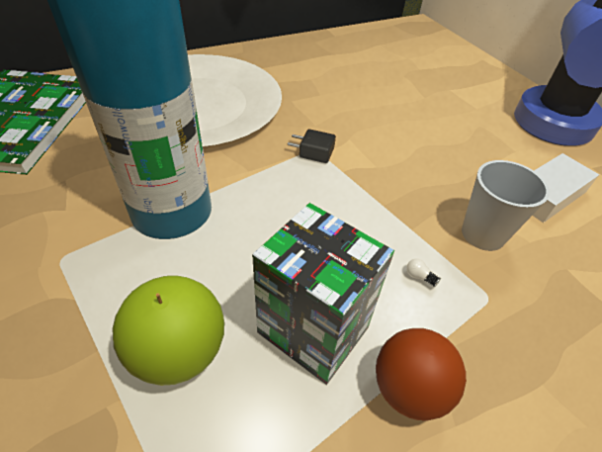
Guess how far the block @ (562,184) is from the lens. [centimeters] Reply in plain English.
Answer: 48 centimeters or so.
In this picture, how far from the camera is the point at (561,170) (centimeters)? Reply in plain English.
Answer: Maybe 50 centimeters.
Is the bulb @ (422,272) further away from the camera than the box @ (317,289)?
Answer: Yes.
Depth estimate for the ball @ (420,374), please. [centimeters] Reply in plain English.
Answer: Approximately 28 centimeters.
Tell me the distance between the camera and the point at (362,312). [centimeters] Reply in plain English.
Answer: Somewhere near 30 centimeters.
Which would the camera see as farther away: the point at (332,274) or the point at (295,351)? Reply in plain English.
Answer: The point at (295,351) lies farther out.
